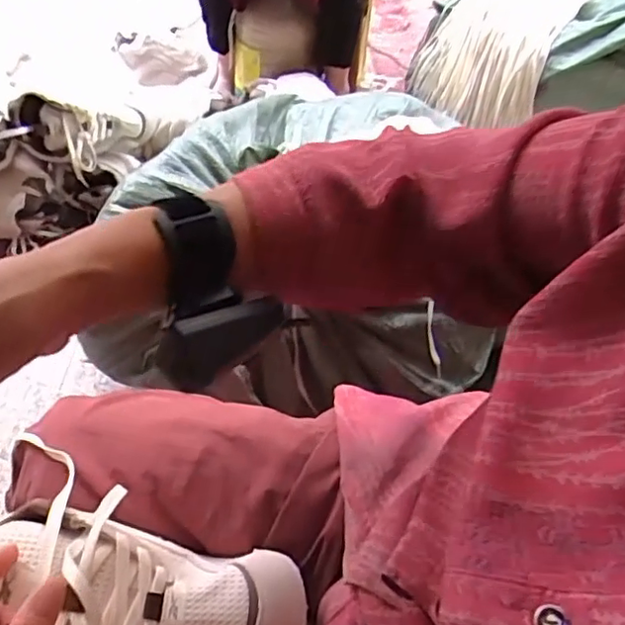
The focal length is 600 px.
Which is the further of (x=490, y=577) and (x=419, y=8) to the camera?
(x=419, y=8)

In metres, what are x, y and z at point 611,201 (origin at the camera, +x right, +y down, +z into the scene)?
(0.127, -0.047, 0.258)

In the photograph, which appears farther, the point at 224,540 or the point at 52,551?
the point at 224,540

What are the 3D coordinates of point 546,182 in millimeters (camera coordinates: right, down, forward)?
(109, -61, 282)

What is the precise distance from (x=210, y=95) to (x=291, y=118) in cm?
25.0

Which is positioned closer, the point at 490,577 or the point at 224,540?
the point at 490,577

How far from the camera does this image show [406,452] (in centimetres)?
43.7

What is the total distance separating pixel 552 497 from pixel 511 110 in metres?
1.116

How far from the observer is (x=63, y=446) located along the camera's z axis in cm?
44.5

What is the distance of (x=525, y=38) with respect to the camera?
121.1 centimetres

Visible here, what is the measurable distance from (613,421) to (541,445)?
35mm

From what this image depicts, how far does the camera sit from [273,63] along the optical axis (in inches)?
57.67

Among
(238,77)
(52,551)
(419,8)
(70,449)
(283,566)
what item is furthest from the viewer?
(419,8)

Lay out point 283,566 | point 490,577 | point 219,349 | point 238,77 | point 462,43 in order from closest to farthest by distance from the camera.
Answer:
1. point 490,577
2. point 219,349
3. point 283,566
4. point 462,43
5. point 238,77

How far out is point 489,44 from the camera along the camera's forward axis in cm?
122.2

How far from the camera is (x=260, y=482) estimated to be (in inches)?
16.86

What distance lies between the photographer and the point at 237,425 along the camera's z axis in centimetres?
45.6

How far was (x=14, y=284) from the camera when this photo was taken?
25.1 cm

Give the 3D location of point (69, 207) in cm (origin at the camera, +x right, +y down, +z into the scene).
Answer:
(-46.4, -20.1, 112.7)

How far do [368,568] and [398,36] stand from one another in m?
2.062

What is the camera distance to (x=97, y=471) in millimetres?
431

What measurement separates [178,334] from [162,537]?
21.5 cm

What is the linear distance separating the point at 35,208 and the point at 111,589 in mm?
876
